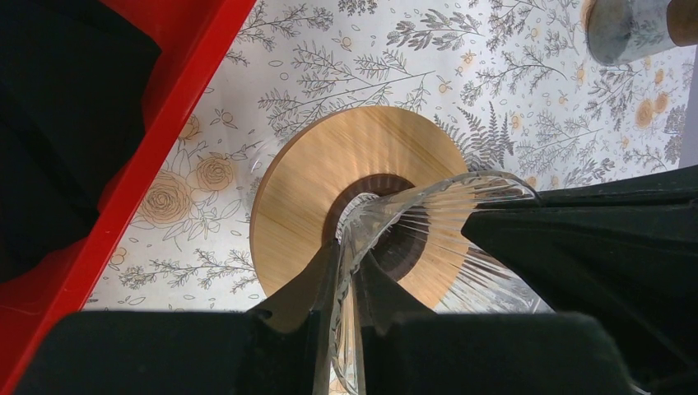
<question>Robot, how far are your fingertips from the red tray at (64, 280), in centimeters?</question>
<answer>14.7</answer>
